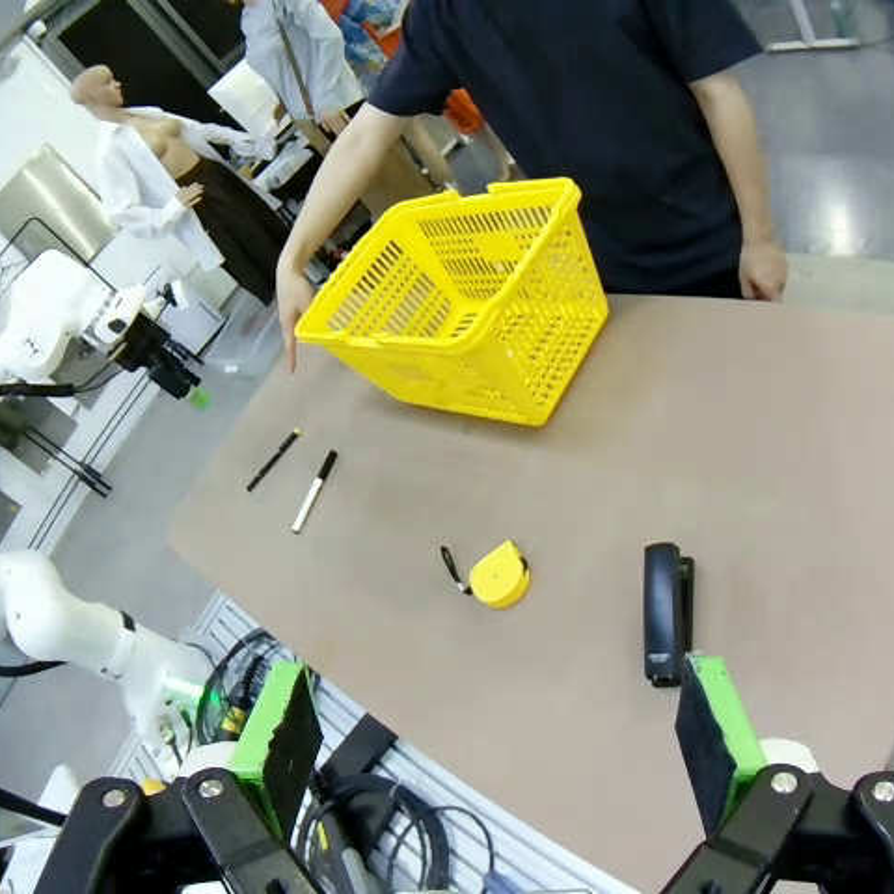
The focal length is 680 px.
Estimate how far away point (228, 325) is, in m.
4.02
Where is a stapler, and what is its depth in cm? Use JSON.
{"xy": [665, 611], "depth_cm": 52.6}
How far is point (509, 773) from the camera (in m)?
0.56
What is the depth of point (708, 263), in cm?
95.0
